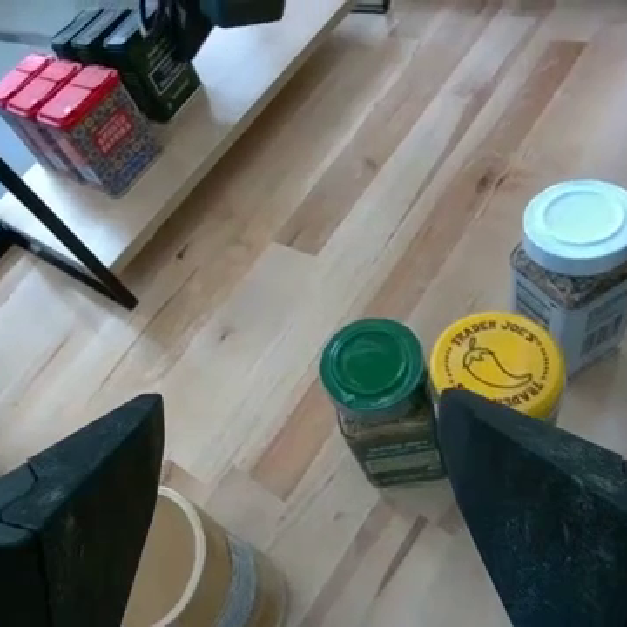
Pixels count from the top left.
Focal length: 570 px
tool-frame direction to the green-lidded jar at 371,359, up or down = down
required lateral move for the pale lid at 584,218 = right
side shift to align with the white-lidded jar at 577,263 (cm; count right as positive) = +12.9
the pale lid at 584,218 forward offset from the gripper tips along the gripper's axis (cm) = 14.3
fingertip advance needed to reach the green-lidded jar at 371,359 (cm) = 12.3
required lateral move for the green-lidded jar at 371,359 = right
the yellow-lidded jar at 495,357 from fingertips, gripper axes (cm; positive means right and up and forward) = (+8.8, -3.4, +10.4)
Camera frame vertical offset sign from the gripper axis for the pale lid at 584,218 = up
